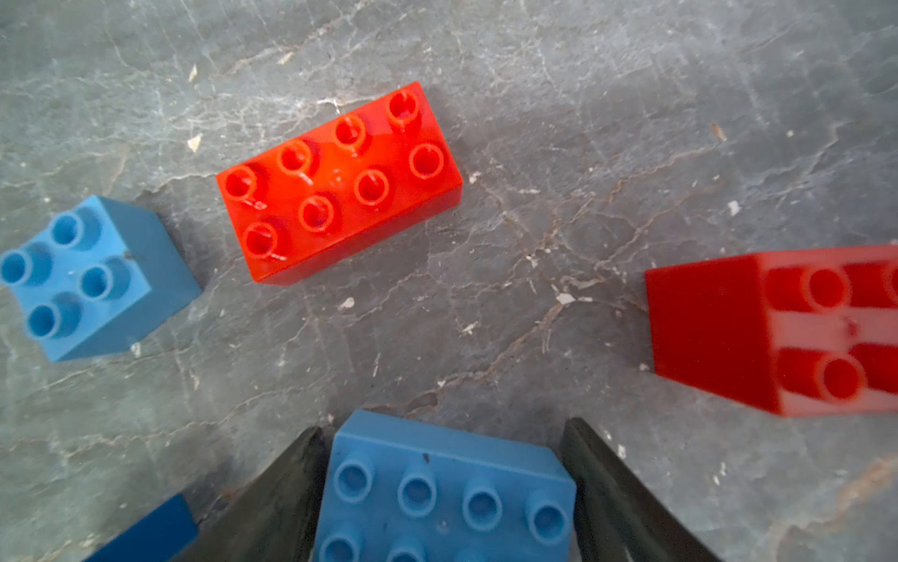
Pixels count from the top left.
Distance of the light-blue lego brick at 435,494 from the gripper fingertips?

0.019 m

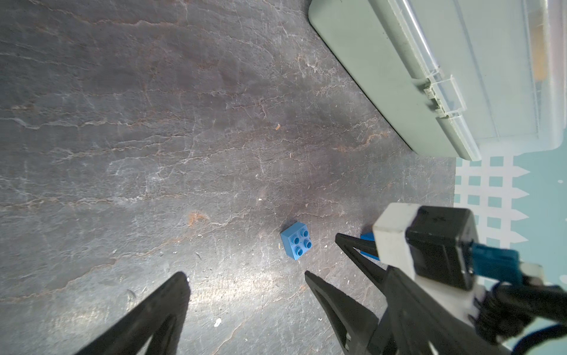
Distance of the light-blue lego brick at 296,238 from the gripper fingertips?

0.159 m

